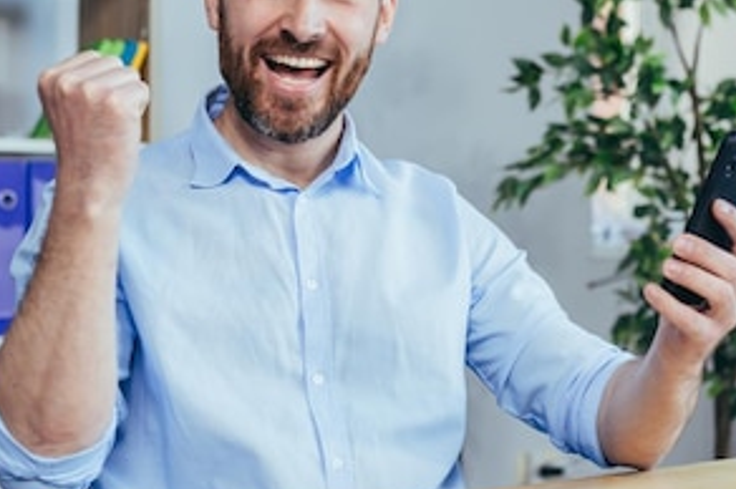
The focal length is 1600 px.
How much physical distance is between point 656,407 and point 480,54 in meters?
2.25

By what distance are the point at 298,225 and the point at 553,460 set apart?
2237 millimetres

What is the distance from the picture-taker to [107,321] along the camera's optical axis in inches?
50.2

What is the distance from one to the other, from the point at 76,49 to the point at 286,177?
144 centimetres

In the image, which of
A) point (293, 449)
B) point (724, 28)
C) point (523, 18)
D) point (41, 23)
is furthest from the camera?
point (724, 28)

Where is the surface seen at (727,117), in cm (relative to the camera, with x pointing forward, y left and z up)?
(327, -74, 26)

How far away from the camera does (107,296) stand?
1.26 meters

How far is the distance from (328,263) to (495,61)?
82.3 inches

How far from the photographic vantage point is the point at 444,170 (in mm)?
3538

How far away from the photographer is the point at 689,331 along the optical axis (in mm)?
1332

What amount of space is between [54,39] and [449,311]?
5.14 ft

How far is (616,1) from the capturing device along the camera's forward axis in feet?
10.8

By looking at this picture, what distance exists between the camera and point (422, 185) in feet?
5.62

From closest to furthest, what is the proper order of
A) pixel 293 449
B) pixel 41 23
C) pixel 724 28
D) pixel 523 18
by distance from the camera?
pixel 293 449 → pixel 41 23 → pixel 523 18 → pixel 724 28

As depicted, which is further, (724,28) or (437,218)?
(724,28)

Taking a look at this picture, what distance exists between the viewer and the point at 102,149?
118 cm

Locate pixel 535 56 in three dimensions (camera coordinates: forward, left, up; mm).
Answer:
(3688, -388, 436)

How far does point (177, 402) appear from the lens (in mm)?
1480

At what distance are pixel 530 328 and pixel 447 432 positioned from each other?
0.15 m

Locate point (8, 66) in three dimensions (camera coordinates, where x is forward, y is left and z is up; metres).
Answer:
(2.93, 0.64, 0.32)

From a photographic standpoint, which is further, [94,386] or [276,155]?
[276,155]

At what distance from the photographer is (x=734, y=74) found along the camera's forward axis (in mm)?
4381

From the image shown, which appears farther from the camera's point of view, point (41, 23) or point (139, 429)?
point (41, 23)
